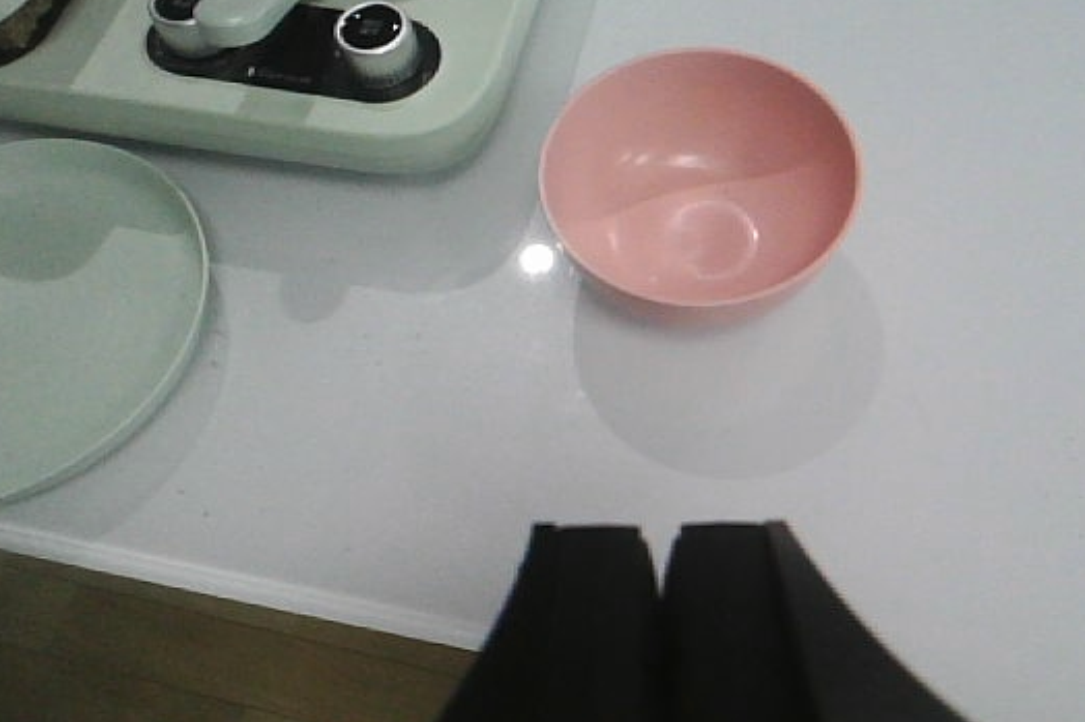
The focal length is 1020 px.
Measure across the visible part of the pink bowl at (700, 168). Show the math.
Actual size ≈ 13.2 cm
Edge pixels: (541, 178), (858, 178)
Size in the image = 858 - 541 = 317 px
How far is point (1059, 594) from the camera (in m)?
0.39
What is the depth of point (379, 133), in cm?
43.3
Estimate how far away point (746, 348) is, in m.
0.45
